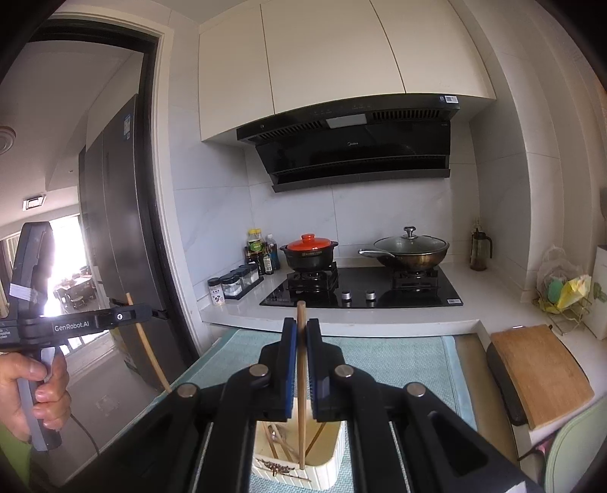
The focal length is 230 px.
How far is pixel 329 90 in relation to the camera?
2.217 ft

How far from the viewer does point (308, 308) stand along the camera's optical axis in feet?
2.720

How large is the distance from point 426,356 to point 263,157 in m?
1.049

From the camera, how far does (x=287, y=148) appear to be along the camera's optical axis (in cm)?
97.8

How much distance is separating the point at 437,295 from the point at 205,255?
3.132ft

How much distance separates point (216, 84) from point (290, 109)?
437 millimetres

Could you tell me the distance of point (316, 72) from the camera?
663 millimetres

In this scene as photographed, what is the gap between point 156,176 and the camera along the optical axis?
709 millimetres

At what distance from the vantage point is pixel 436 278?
781 mm

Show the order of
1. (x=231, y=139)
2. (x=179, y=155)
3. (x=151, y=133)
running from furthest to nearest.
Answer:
(x=231, y=139)
(x=179, y=155)
(x=151, y=133)

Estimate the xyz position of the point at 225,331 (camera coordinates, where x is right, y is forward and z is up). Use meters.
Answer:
(-0.310, 0.907, -0.287)

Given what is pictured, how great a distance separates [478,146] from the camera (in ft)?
2.529

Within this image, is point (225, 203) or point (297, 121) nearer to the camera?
point (297, 121)

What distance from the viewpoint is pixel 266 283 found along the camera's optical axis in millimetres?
1152

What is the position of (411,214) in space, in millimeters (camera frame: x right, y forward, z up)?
(559, 1062, 240)

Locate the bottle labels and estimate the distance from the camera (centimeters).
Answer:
[258,247], 124.1 centimeters

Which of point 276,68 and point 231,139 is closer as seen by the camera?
point 276,68

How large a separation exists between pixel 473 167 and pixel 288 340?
1277 mm
